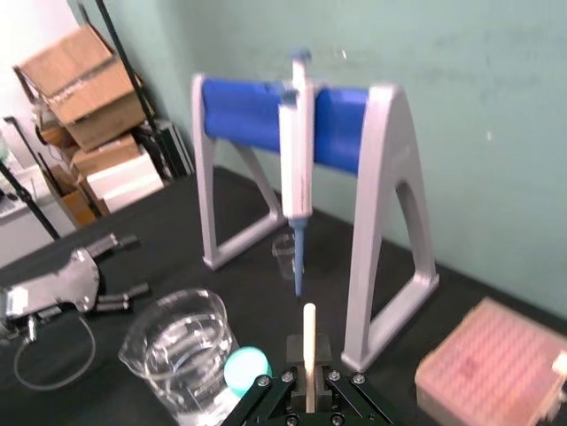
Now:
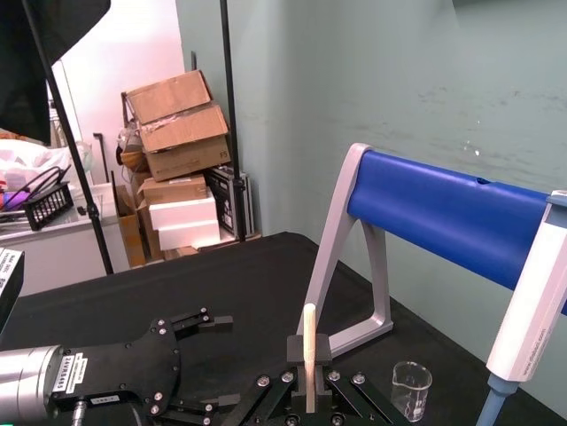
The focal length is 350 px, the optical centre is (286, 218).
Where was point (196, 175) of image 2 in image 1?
[124, 136]
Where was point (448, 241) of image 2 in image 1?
[262, 136]
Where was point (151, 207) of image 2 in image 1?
[89, 178]
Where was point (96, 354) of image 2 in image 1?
[32, 285]
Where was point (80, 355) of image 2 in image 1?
[20, 289]
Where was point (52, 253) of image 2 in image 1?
[0, 243]
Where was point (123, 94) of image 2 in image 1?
[16, 69]
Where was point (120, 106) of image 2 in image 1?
[18, 82]
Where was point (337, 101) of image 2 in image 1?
[226, 30]
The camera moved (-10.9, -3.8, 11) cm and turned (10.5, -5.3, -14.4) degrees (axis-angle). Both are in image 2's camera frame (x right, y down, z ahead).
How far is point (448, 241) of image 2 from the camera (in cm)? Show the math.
In image 1: (262, 136)
Lens distortion: small
Corrected for the turn = (262, 136) rotated by (-10.5, 5.3, 14.4) degrees = (307, 202)
Shift in x = 307 - 448 = -141 px
Pixels from centre = 307 - 286 = 21 px
Depth = (focal length · move right - pixels from centre · move ahead) / shift = (350 · (-10.9) - 21 · 11) / (-141) = (-3815 - 231) / (-141) = -4046 / (-141) = 28.7 cm
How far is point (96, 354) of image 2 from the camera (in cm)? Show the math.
In image 1: (32, 285)
Lens distortion: small
Corrected for the turn = (32, 285) rotated by (-10.5, 5.3, 14.4) degrees = (55, 286)
Shift in y = 286 - 354 = -68 px
Pixels from centre = 286 - 218 = 68 px
Depth = (focal length · move down - pixels from centre · move ahead) / shift = (350 · (-3.8) - 68 · 11) / (-68) = (-1330 - 748) / (-68) = -2078 / (-68) = 30.6 cm
